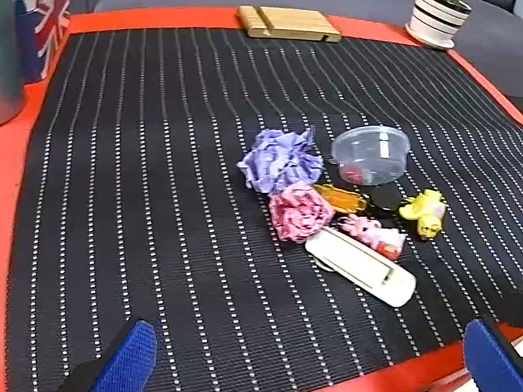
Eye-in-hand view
**Question:** To get the wooden block at pixel (288, 22) over to the Union Jack tissue box at pixel (45, 15), would it have to go right or left in the image?
**Answer:** left

**Question:** In the picture, would the crumpled purple paper ball at pixel (282, 157) be moved right or left to get to the yellow toy at pixel (423, 211)?
**Answer:** right

**Question:** Work out the camera-relative left/right, up/down and forward/back move that takes the Union Jack tissue box at pixel (45, 15) to the spot where the potted cactus at pixel (441, 9) is. (in cm) No need to be exact.
**Answer:** right by 47 centimetres, up by 13 centimetres and forward by 24 centimetres

**Question:** Compared with the crumpled purple paper ball at pixel (282, 157), is the wooden block at pixel (288, 22) closer to the camera or farther from it?
**Answer:** farther

